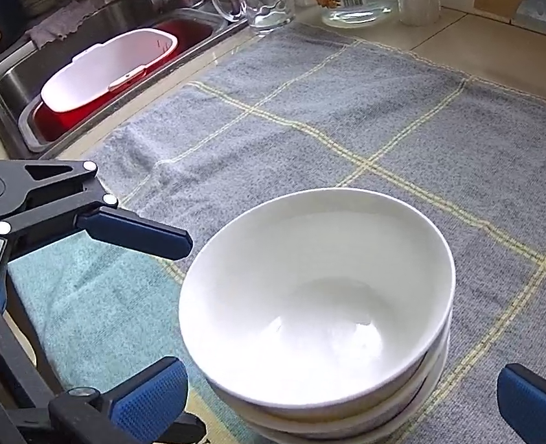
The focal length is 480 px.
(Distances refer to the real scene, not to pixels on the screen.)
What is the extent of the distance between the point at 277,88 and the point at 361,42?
0.114m

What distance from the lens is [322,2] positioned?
0.538m

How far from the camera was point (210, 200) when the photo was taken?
0.382 metres

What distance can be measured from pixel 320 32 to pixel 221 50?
13.1 cm

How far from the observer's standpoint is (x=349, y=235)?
0.750 ft

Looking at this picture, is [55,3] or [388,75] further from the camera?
[55,3]

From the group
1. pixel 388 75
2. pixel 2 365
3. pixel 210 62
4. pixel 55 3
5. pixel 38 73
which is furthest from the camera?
pixel 55 3

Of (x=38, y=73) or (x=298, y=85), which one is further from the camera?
(x=38, y=73)

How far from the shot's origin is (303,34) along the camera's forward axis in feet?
1.806

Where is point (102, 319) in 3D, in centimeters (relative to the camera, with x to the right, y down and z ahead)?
(-12.4, 6.8, 32.8)

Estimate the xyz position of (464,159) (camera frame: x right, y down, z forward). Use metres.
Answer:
(0.141, -0.048, 0.339)

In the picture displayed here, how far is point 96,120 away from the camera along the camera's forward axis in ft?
1.795

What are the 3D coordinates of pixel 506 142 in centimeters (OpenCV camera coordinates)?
(17.7, -6.4, 33.7)

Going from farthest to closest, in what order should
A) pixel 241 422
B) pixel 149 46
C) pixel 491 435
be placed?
pixel 149 46
pixel 241 422
pixel 491 435

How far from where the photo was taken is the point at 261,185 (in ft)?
1.238

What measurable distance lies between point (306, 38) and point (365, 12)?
7.7cm

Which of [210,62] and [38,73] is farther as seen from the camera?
[38,73]

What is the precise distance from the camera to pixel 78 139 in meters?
0.537

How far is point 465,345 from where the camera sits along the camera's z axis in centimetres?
24.3

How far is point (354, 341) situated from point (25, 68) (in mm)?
1038

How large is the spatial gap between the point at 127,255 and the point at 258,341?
18.3cm

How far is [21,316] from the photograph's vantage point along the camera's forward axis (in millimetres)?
374

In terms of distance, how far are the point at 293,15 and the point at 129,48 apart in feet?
0.959
